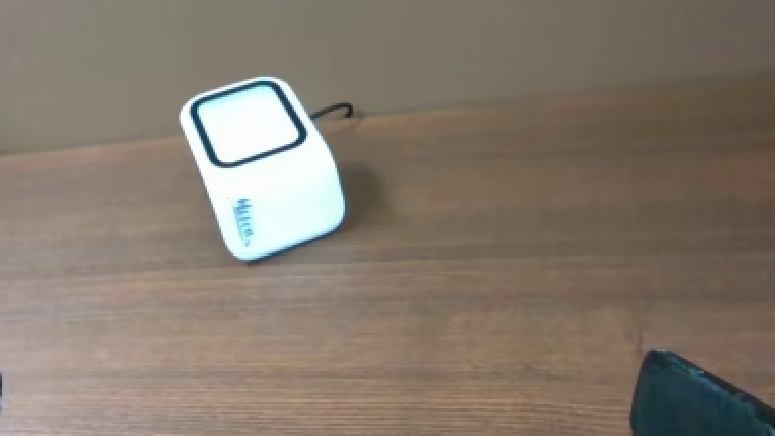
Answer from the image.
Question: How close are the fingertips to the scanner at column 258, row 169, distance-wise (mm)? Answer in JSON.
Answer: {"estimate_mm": 354}

